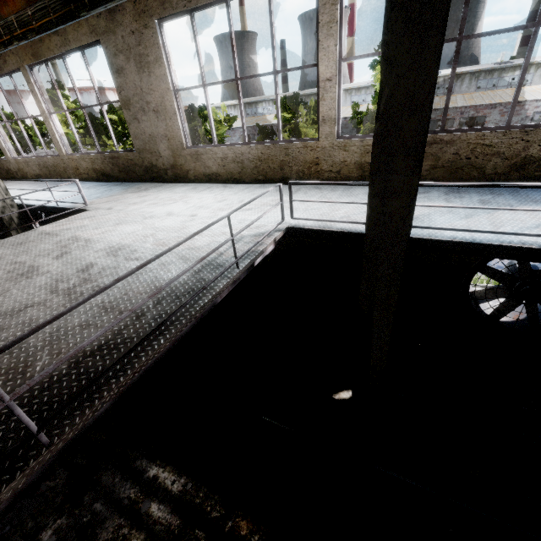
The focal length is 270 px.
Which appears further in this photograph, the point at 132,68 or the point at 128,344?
the point at 132,68

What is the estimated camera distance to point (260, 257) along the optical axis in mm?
3791

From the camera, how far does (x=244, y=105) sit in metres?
49.5

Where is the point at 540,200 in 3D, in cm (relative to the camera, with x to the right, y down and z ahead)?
(407, -105, 408)

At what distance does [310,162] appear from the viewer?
19.8 feet

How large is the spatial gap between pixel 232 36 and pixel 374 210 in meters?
5.26

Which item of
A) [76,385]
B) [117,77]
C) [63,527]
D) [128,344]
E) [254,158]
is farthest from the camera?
[117,77]

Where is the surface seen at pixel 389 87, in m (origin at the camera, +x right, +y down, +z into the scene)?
(1.06, -1.63, 2.40)

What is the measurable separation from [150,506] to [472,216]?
272 inches

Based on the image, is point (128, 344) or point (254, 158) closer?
point (128, 344)

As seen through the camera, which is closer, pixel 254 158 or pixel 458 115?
pixel 254 158

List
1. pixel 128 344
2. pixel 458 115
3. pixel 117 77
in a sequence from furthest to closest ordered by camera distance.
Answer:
pixel 458 115 → pixel 117 77 → pixel 128 344

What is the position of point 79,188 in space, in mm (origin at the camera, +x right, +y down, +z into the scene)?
(-4231, -1811, 6004)

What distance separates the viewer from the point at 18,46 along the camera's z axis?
8.20 metres

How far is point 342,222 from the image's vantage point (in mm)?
3787

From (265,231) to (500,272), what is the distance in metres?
5.02

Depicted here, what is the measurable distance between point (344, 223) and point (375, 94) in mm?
18467

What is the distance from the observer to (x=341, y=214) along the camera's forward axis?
14.5 feet

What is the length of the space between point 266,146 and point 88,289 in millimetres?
4876

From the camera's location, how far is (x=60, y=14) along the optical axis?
689cm

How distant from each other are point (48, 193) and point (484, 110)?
2707 centimetres

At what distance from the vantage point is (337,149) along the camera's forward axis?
5.65 meters

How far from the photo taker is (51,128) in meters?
9.36
